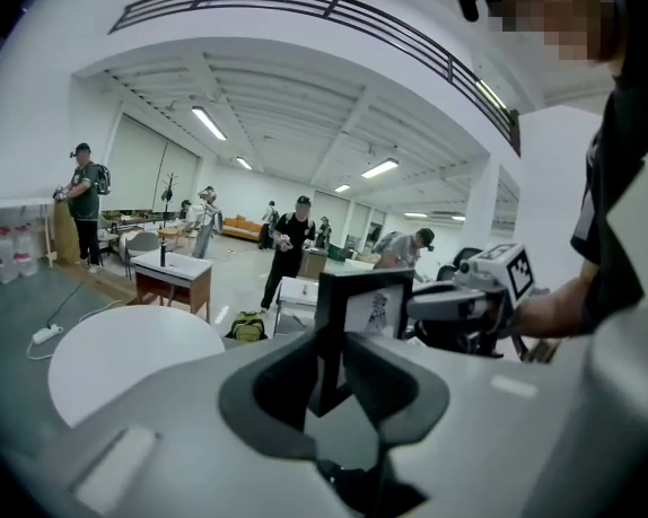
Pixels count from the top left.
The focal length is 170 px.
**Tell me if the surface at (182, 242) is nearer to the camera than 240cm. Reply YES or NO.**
NO

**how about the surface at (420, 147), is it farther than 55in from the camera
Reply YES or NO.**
YES

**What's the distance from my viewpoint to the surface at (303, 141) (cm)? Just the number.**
307.4

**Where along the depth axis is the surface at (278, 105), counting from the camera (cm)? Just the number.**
194.3

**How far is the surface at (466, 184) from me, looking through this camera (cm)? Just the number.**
259.0

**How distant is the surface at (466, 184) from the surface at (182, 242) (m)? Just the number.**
6.886

